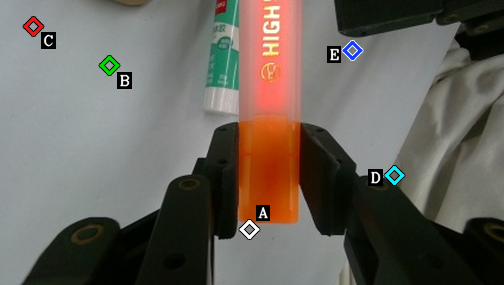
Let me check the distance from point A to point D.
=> 14.3cm
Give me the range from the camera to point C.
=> 13.7cm
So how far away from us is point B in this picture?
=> 15.0cm
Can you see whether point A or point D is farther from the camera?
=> point D
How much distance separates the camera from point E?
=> 20.3cm
